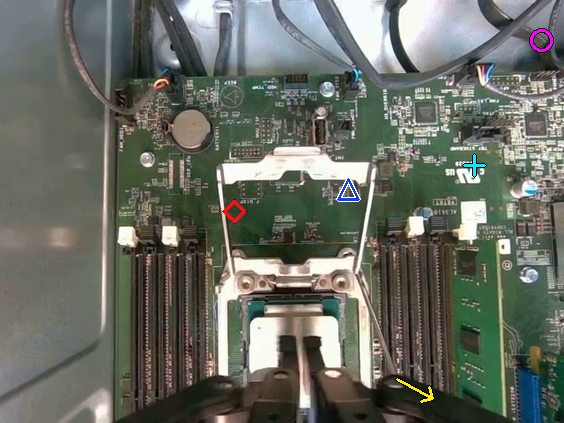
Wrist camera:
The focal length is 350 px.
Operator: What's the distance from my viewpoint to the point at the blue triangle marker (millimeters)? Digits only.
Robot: 180
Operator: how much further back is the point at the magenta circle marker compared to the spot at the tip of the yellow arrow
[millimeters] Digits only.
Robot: 87
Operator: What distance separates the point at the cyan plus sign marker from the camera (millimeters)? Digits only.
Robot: 181
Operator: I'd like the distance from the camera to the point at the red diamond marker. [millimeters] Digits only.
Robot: 180
